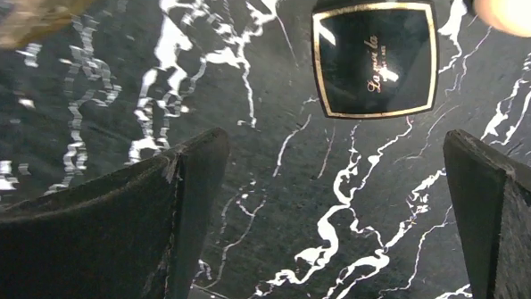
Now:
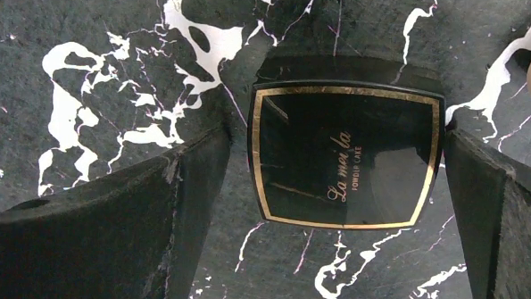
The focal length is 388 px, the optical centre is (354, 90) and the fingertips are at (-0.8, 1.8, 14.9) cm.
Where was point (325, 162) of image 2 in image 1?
[363, 61]
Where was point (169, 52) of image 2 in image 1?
out of view
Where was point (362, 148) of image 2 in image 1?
[385, 46]
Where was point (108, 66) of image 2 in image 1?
[203, 4]
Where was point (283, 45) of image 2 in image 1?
out of view
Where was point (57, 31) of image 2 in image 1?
out of view
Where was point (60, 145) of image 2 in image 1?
[161, 65]
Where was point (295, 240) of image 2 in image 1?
[320, 146]
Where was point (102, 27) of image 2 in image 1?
out of view
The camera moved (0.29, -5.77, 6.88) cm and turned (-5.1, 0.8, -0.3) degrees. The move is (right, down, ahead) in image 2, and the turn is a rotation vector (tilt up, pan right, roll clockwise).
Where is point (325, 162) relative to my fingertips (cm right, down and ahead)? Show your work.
Same point in image 1: (363, 61)
Lens distortion: small
Corrected for the turn = (363, 61) rotated by (5.1, -0.8, 0.3) degrees = (358, 26)
Parallax in y = 26 − 162 = -136 px
Pixels from centre = 26 − 90 = -64 px
Depth = (focal length × move down − pixels from centre × move ahead) / parallax = (388 × (-5.77) − (-64) × 6.88) / (-136) = (-2238.76 − (-440.32)) / (-136) = -1798.44 / (-136) = 13.2 cm
Right of the camera = (x − centre x) × depth / focal length = (325 − 354) × 13.2 / 388 = -1.0 cm
Down from the camera = (y − centre y) × depth / focal length = (162 − 90) × 13.2 / 388 = 2.4 cm
Offset = (right, down, depth) − fingertips = (-1.0, 2.4, 13.2) − (-0.8, 1.8, 14.9) = (-0.2, 0.6, -1.7) cm
Between the fingers? yes
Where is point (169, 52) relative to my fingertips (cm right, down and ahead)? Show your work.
Same point in image 1: out of view, so can't triangulate
Depth ≈ 13.5 cm
Right of the camera = (x − centre x) × depth / focal length = (169 − 354) × 13.5 / 388 = -6.4 cm
Down from the camera = (y − centre y) × depth / focal length = (52 − 90) × 13.5 / 388 = -1.3 cm
Offset = (right, down, depth) − fingertips = (-6.4, -1.3, 13.5) − (-0.8, 1.8, 14.9) = (-5.6, -3.1, -1.4) cm
Between the fingers? no
